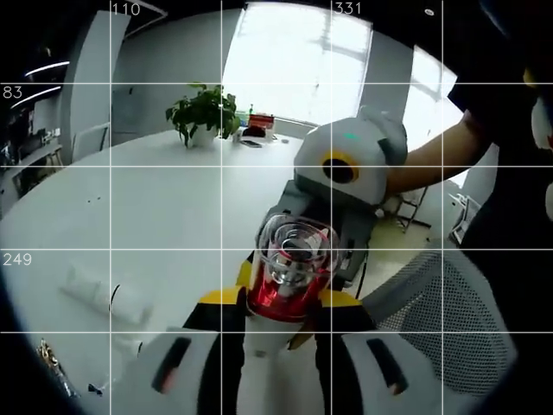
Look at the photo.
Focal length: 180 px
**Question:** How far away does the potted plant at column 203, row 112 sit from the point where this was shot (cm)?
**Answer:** 69.6

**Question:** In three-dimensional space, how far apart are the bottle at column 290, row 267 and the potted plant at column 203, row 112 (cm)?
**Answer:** 84.2

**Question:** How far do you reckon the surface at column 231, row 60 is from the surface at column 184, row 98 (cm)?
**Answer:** 183.1

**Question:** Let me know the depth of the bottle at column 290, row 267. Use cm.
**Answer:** 8.1

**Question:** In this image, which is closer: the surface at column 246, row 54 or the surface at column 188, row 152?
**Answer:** surface at column 188, row 152

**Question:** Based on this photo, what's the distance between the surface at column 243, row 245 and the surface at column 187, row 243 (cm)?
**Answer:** 9.8

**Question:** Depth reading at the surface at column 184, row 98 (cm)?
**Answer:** 67.7

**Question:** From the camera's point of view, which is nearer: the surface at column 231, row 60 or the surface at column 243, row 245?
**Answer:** surface at column 243, row 245

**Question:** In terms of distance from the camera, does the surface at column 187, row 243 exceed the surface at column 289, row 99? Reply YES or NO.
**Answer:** NO

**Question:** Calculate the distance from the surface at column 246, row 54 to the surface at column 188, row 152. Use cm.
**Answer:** 202.0

